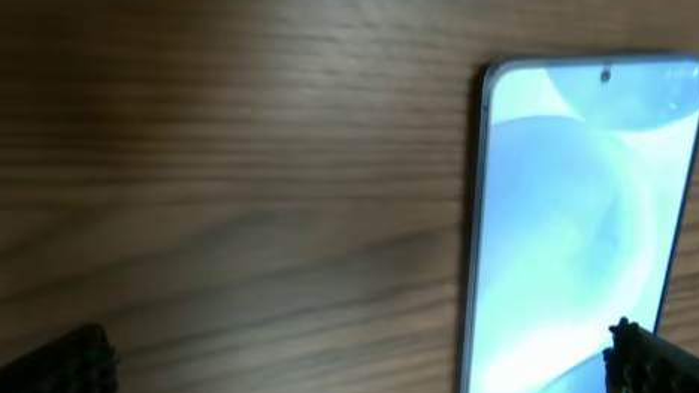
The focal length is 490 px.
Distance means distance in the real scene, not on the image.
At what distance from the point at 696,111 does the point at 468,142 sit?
0.239 feet

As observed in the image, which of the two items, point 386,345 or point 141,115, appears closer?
point 141,115

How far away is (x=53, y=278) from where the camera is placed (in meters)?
0.13

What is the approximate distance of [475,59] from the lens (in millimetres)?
139

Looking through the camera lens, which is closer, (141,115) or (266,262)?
(141,115)

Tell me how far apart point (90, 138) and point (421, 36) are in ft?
0.30

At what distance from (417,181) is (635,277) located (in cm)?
8.7

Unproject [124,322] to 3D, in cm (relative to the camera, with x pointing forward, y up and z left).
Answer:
(14.3, -3.7, 6.6)

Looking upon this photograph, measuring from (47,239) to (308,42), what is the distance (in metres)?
0.09

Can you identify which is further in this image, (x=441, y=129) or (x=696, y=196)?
(x=696, y=196)

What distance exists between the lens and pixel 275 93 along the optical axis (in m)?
0.13

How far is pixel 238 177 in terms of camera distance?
0.446 feet

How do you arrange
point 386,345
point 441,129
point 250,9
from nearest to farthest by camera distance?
point 250,9 < point 441,129 < point 386,345

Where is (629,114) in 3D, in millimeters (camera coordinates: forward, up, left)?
(145, 25, -84)

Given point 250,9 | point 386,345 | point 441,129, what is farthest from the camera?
point 386,345

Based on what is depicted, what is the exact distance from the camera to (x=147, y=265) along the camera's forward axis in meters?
0.14

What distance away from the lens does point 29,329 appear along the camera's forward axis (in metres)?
0.14

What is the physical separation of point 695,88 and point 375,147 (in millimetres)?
100

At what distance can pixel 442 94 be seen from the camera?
140 mm

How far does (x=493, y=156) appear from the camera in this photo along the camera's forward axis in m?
0.14

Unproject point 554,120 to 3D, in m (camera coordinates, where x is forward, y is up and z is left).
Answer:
(0.141, 0.022, -0.060)

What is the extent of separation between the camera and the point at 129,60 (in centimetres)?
12.0

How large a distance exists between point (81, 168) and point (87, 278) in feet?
0.11
